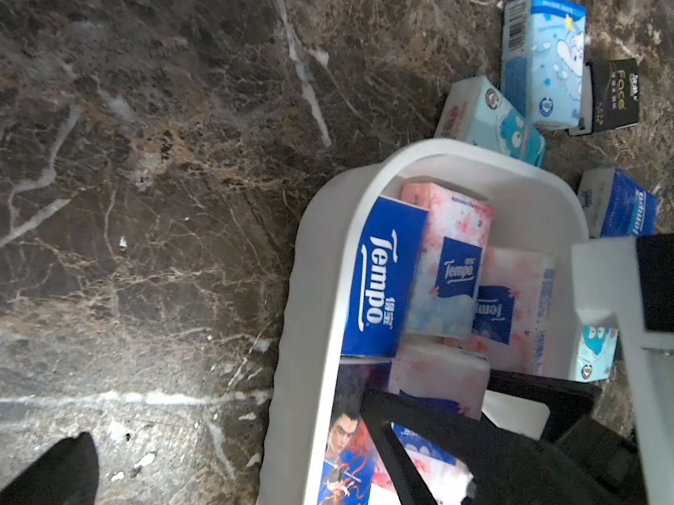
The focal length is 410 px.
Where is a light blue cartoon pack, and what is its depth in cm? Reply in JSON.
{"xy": [541, 59], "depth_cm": 24.9}
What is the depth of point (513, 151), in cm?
23.6
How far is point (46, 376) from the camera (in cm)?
16.0
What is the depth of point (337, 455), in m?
0.192
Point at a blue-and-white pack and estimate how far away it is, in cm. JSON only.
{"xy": [620, 204], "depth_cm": 30.2}
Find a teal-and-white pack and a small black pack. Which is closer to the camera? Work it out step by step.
Teal-and-white pack: at (493, 122), depth ≈ 22.5 cm
Small black pack: at (610, 93), depth ≈ 29.5 cm
Depths: 22.5 < 29.5
Answer: teal-and-white pack
